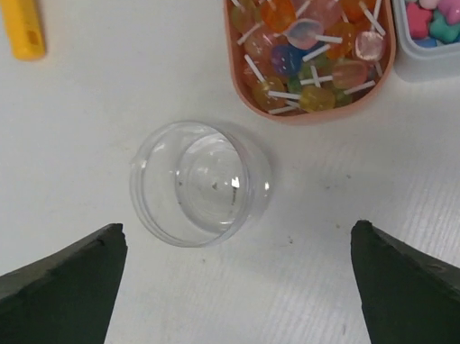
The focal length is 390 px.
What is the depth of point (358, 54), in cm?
24.4
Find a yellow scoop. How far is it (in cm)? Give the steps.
Pixel: (25, 14)
Edge pixels: (3, 15), (35, 6)
Size in the image = √((35 − 3)² + (15 − 6)²) = 33 px
Real size ≈ 2.8 cm
Distance from the camera = focal length × real size ÷ size in the image = 390 × 2.8 ÷ 33 = 33.1 cm
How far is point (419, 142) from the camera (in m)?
0.261
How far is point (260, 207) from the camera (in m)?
0.296
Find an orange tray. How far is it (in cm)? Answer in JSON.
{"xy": [294, 117], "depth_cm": 24.5}
